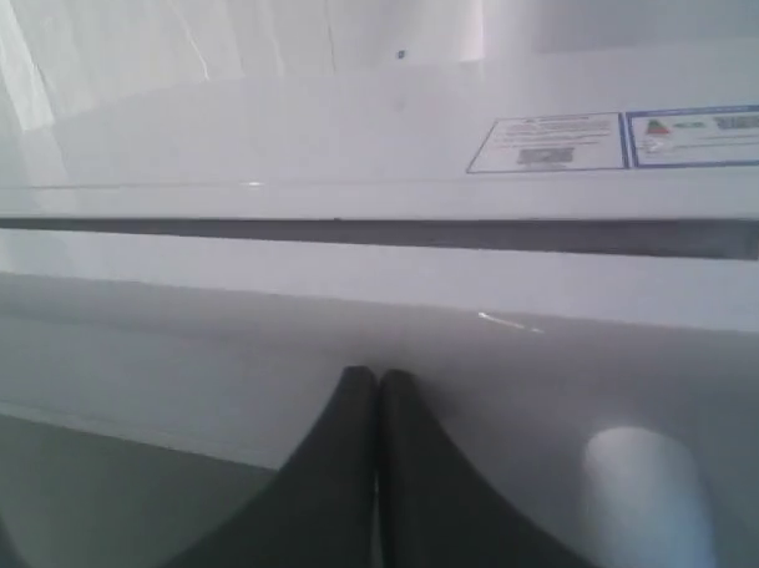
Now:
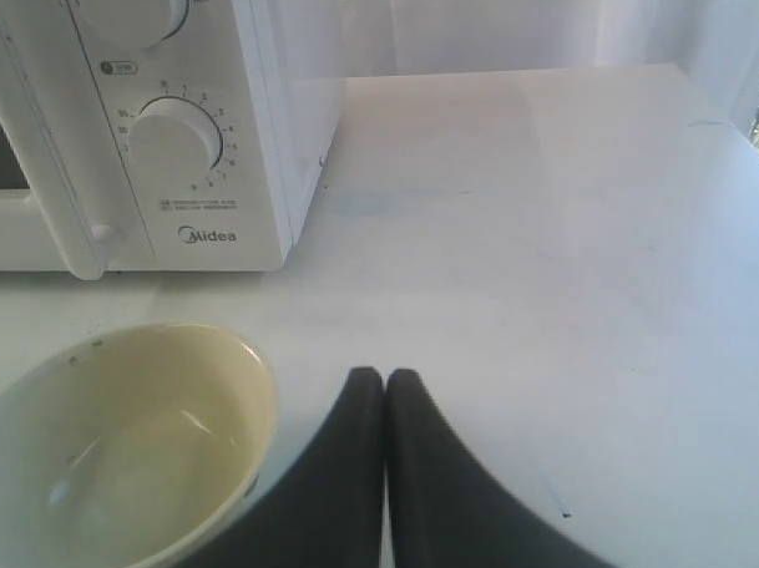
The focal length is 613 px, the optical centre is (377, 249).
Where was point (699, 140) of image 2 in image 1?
out of view
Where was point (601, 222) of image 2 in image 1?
out of view
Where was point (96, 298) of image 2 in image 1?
out of view
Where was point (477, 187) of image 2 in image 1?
out of view
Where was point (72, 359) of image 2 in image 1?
out of view
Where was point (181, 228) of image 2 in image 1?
out of view
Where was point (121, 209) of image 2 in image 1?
out of view
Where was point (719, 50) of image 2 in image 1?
out of view
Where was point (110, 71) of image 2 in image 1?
out of view
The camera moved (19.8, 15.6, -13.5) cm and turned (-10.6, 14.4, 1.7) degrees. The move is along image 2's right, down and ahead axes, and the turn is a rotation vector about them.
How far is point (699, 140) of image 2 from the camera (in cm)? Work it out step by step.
Match in image 1: out of view, so can't triangulate
Depth ≈ 53.1 cm
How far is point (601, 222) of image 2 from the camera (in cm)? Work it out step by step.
Match in image 1: out of view, so can't triangulate
Depth ≈ 43.7 cm
